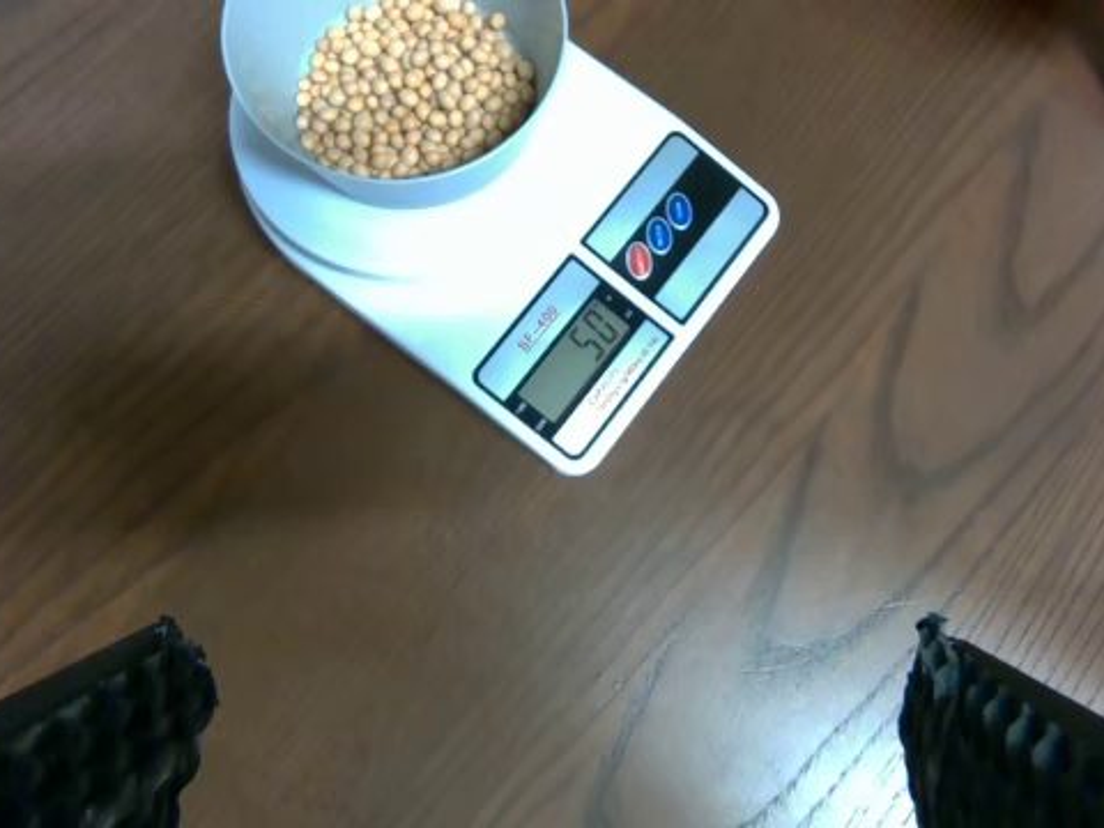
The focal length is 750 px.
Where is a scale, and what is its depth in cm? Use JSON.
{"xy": [543, 286], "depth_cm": 30.7}
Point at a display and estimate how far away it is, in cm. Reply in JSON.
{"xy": [585, 348], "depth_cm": 30.7}
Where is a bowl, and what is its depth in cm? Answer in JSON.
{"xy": [272, 67], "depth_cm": 27.7}
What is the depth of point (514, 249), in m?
0.307
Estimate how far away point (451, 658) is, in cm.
29.9
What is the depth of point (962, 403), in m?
0.327
